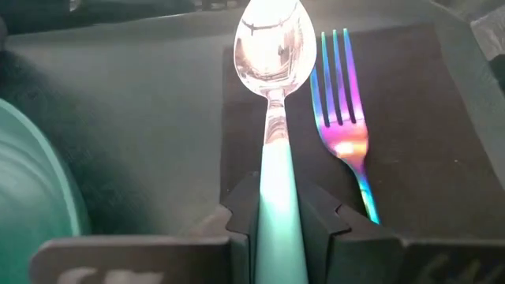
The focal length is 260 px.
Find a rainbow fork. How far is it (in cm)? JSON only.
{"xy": [346, 129], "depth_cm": 12.3}
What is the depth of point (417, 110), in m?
0.120
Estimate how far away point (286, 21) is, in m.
0.131
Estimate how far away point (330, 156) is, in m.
0.121
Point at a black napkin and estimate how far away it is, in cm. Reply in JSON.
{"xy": [410, 118], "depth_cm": 11.9}
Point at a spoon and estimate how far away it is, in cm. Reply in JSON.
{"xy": [275, 47], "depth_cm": 13.1}
